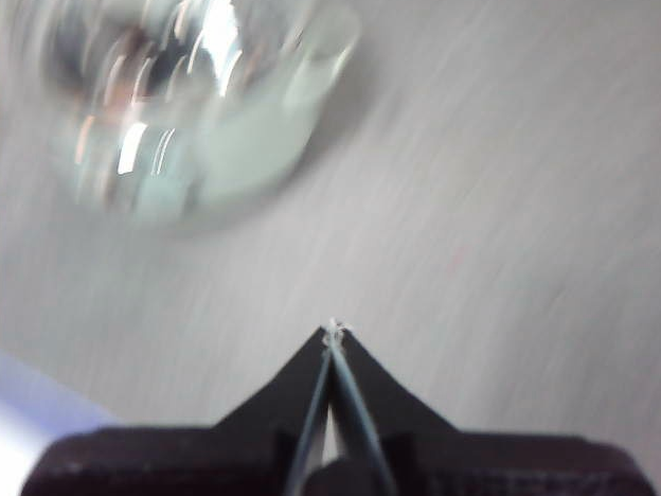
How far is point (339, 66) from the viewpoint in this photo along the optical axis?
385 millimetres

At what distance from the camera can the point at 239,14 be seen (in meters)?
0.460

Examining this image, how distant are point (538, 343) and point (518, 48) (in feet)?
1.181

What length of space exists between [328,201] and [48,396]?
0.293 metres

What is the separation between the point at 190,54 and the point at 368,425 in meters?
0.494

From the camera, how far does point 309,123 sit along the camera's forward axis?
450 mm

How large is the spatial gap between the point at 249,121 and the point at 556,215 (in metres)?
0.302

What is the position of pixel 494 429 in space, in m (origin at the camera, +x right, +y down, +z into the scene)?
(0.128, 0.142, 0.373)

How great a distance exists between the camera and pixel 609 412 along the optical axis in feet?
1.234

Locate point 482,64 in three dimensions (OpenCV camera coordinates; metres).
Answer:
(0.177, -0.214, 0.555)

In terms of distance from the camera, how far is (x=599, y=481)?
0.176 feet

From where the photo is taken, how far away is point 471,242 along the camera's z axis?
0.449 meters

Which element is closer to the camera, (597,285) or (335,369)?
(335,369)

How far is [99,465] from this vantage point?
0.172 ft

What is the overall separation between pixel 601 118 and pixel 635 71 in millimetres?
90

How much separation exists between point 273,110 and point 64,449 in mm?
354

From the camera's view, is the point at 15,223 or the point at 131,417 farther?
the point at 15,223

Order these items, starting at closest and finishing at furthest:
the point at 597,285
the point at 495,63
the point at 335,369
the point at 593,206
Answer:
the point at 335,369
the point at 597,285
the point at 593,206
the point at 495,63

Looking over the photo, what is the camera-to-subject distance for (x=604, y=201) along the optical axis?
46.6 centimetres

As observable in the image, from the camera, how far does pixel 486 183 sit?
1.571 ft

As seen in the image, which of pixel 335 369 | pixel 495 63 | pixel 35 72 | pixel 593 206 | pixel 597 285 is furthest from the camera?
pixel 495 63

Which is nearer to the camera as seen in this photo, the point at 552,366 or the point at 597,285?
the point at 552,366

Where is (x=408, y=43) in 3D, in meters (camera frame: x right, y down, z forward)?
(0.093, -0.245, 0.572)
